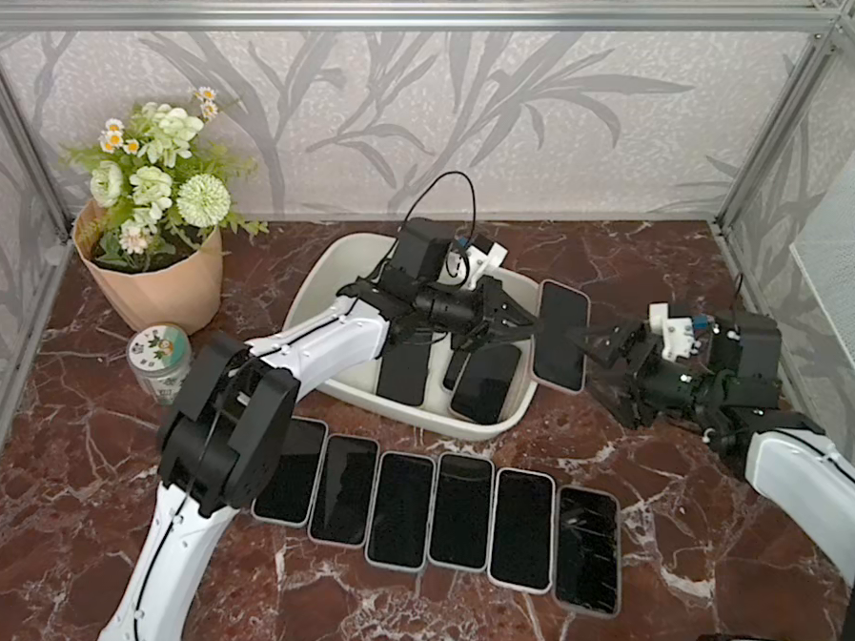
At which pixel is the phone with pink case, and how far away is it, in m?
(344, 489), 0.572 m
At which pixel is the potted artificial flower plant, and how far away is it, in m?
(150, 237), 0.949 m
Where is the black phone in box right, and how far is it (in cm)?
(482, 389), 116.3 cm
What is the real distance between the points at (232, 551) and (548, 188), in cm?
78.5
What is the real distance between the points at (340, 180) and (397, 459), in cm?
50.0
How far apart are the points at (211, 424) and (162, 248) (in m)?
0.424
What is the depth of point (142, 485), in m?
0.924
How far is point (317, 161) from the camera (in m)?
1.179
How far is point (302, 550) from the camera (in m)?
0.869
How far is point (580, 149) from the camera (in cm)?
117.2
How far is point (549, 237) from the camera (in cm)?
120.9
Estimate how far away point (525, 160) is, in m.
1.187
